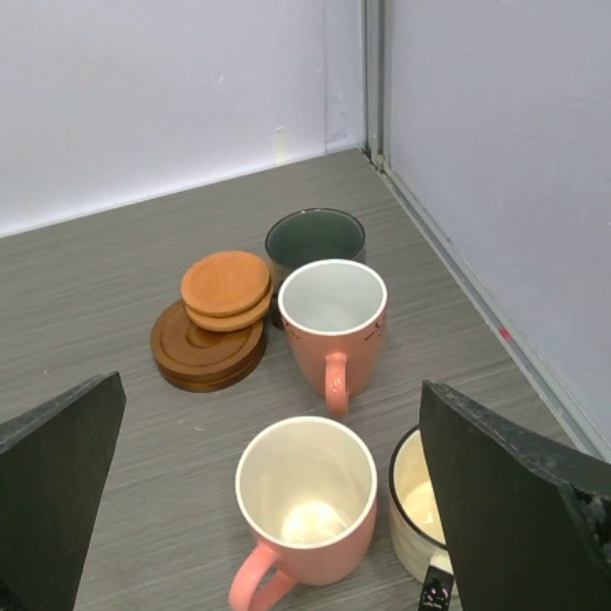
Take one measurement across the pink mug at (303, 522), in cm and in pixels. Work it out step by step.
True size ≈ 10.0 cm
Edges: (300, 583), (310, 416)
Size in the image = √((310 − 300)² + (583 − 416)²) = 167 px
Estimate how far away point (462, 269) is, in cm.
58.1
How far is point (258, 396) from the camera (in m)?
0.479
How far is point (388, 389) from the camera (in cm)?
46.6
